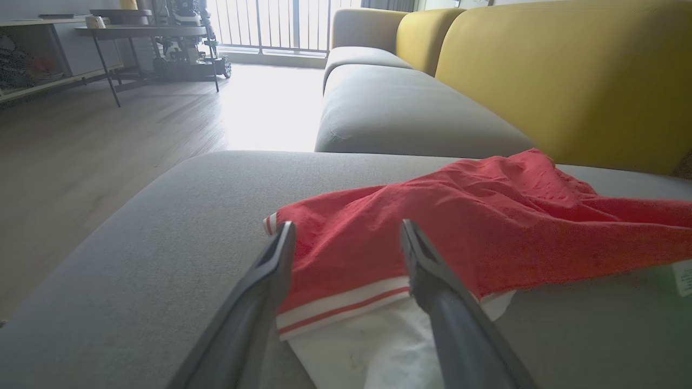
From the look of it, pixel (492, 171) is 307 mm from the camera.
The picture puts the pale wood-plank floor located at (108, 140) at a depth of 1295 mm.
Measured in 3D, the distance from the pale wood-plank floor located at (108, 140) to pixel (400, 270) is 1703 mm.
